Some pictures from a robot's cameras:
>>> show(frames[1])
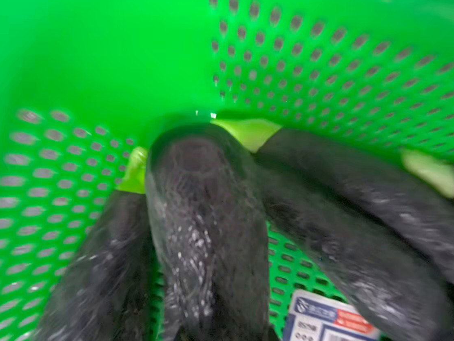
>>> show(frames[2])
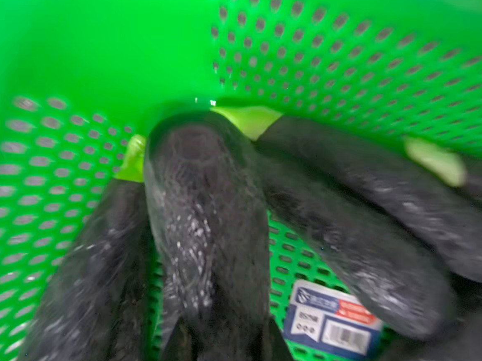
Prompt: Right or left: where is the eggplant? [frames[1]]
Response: right

